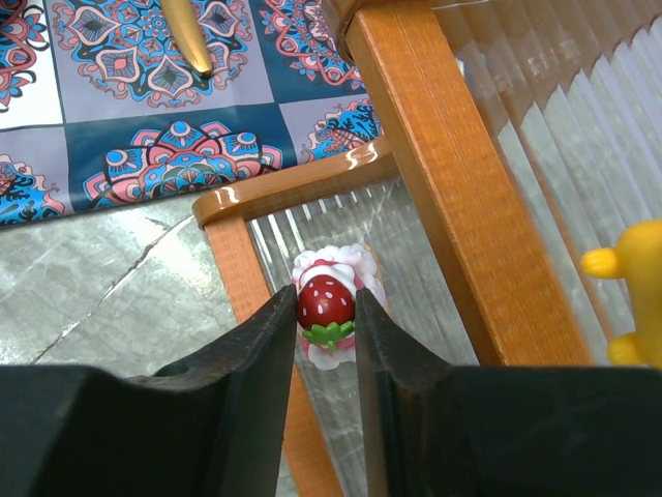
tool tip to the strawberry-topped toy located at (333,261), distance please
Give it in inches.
Around 0.8in to the strawberry-topped toy located at (333,261).
